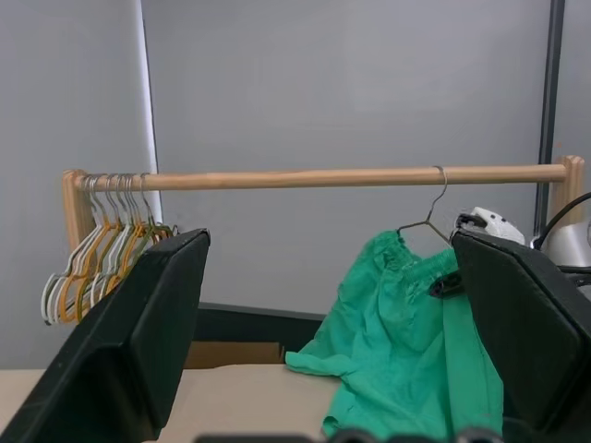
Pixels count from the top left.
the wooden rod at x=324, y=176 to the surface at x=381, y=315 dist	235 mm
which nearer the surface at x=171, y=293 or the teal-green shorts at x=398, y=341	the surface at x=171, y=293
closest between the surface at x=152, y=228 and the surface at x=485, y=259	the surface at x=485, y=259
nearest to cam (the surface at x=188, y=308|the surface at x=286, y=385)	the surface at x=188, y=308
closer to viewer the surface at x=563, y=48 vs the surface at x=381, y=315	the surface at x=381, y=315
